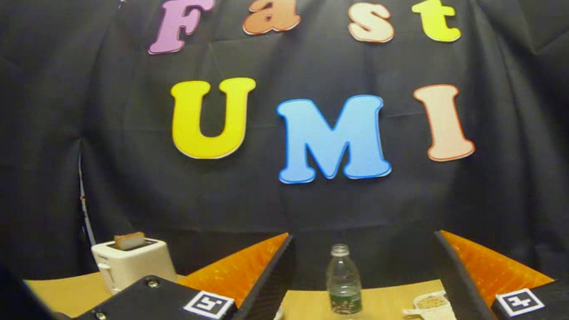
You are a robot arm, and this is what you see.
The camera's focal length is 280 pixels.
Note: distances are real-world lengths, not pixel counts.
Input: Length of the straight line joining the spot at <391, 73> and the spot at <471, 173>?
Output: About 47.5 cm.
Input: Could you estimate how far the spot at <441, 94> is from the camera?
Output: About 77.9 cm.
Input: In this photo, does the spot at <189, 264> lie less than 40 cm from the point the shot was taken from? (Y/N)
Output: N.
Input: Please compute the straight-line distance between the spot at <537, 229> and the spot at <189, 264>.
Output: About 115.3 cm.
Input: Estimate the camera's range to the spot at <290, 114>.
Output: About 89.7 cm.
